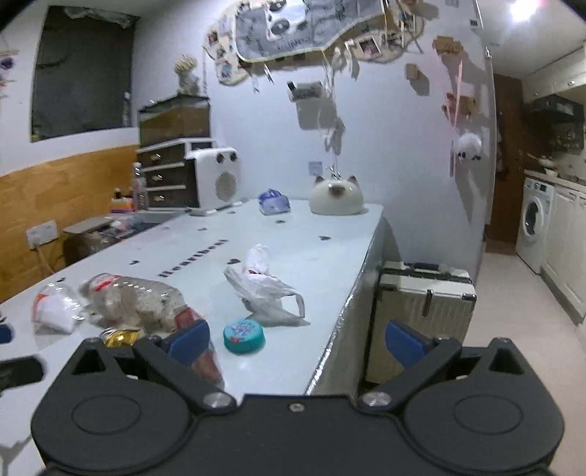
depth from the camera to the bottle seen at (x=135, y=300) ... 302 millimetres
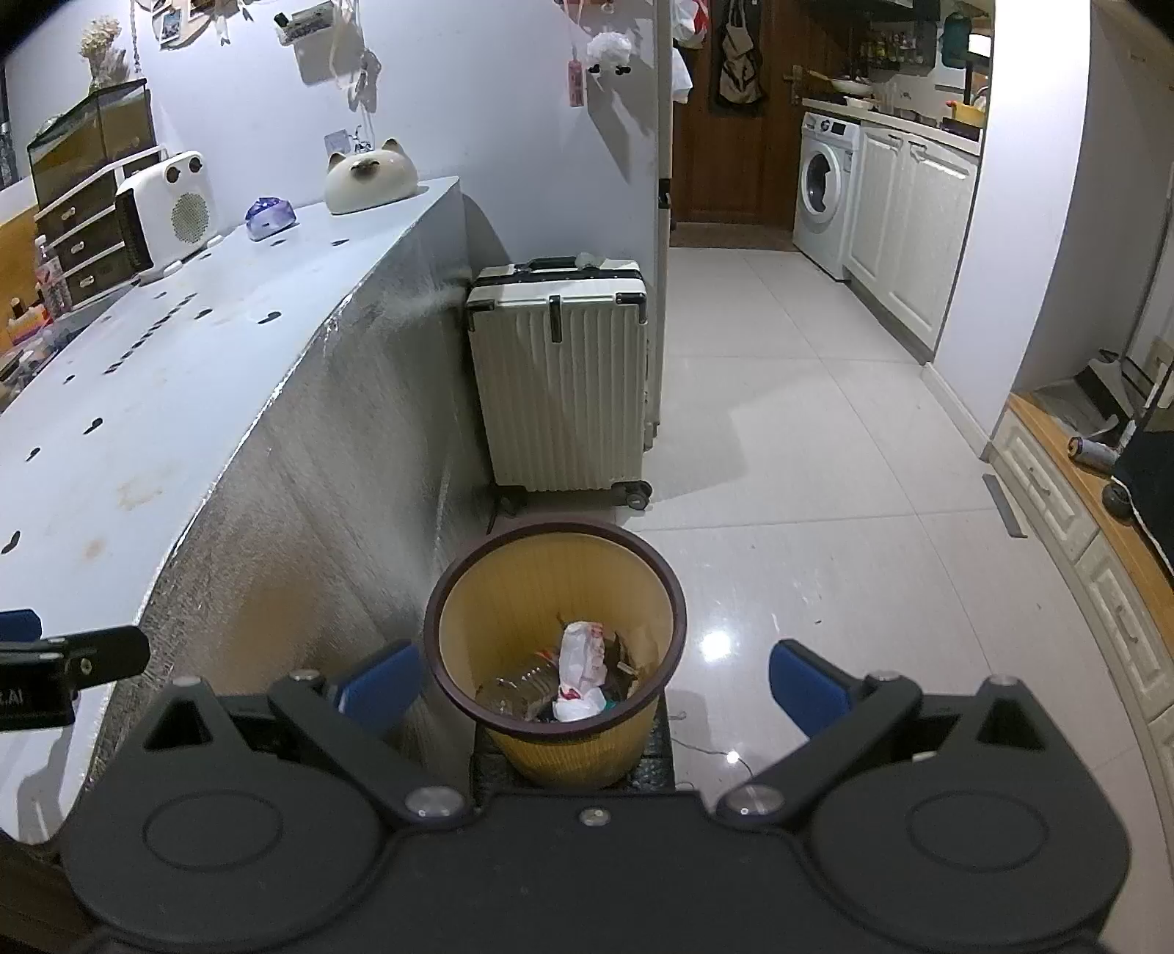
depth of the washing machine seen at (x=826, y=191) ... 2150 millimetres
